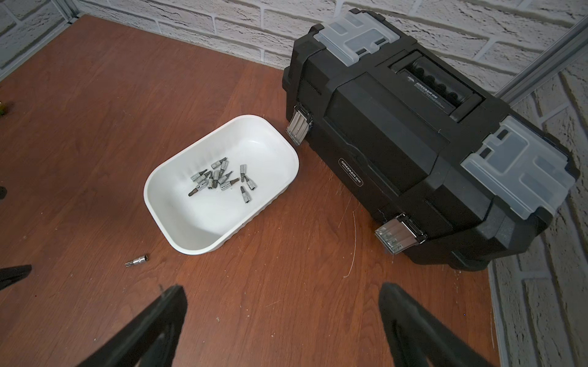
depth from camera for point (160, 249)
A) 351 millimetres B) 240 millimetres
A
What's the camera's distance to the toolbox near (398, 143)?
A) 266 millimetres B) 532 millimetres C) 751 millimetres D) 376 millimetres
A
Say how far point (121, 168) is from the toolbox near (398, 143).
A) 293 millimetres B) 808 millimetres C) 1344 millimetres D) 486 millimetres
D
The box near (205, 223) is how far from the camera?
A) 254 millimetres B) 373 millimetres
B
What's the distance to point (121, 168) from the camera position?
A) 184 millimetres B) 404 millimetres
B
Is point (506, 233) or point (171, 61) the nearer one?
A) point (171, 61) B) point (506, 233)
B
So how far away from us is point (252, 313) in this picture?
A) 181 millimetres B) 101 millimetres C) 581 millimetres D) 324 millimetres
D
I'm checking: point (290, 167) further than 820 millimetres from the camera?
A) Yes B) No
B
